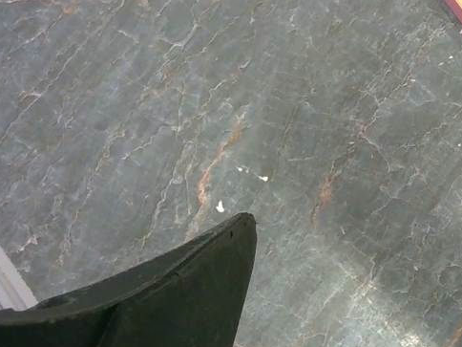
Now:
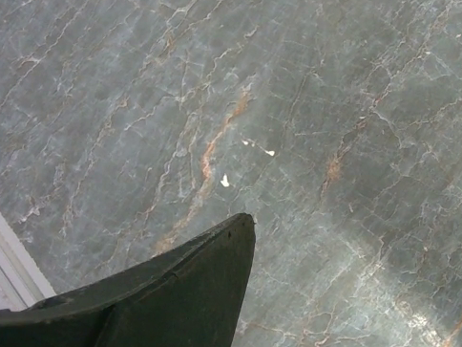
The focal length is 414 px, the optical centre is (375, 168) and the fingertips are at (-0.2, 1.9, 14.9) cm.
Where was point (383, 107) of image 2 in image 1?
[371, 133]
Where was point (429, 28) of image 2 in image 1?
[413, 57]
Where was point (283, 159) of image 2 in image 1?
[276, 184]
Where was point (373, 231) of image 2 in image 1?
[365, 252]
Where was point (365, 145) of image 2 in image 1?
[355, 169]
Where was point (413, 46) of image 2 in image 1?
[399, 74]
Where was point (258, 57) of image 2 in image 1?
[251, 88]
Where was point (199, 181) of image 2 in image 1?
[195, 207]
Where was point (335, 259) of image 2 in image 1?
[328, 280]
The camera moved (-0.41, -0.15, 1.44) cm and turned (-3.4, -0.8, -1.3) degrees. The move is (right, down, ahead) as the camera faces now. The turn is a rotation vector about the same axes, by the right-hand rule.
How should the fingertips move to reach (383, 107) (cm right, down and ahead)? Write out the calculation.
Same point in image 1: (371, 133)
Lens distortion: small
With the camera's turn undone = (371, 133) rotated by (3.4, 0.8, 1.3) degrees = (378, 108)
Shift in x = 378 − 383 = -5 px, too small to triangulate
Estimated depth ≈ 35.8 cm
Right of the camera = (x − centre x) × depth ÷ focal length = (383 − 375) × 35.8 ÷ 414 = 0.7 cm
Down from the camera = (y − centre y) × depth ÷ focal length = (107 − 168) × 35.8 ÷ 414 = -5.3 cm
From the fingertips = (right, down, depth) − fingertips = (0.7, -5.3, 35.8) − (-0.2, 1.9, 14.9) = (0.9, -7.2, 20.9) cm
Between the fingers? no
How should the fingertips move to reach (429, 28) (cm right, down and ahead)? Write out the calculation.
Same point in image 1: (413, 57)
Lens distortion: small
With the camera's turn undone = (413, 57) rotated by (3.4, 0.8, 1.3) degrees = (422, 31)
Shift in x = 422 − 429 = -7 px, too small to triangulate
Estimated depth ≈ 35.8 cm
Right of the camera = (x − centre x) × depth ÷ focal length = (429 − 375) × 35.8 ÷ 414 = 4.7 cm
Down from the camera = (y − centre y) × depth ÷ focal length = (28 − 168) × 35.8 ÷ 414 = -12.1 cm
From the fingertips = (right, down, depth) − fingertips = (4.7, -12.1, 35.8) − (-0.2, 1.9, 14.9) = (4.9, -14.0, 20.9) cm
Between the fingers? no
